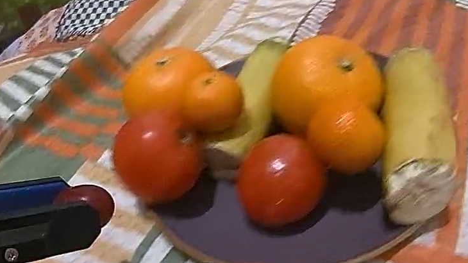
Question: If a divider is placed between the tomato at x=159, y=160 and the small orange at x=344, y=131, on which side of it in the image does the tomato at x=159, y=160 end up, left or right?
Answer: left

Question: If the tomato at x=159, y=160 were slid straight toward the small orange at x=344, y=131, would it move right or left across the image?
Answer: right

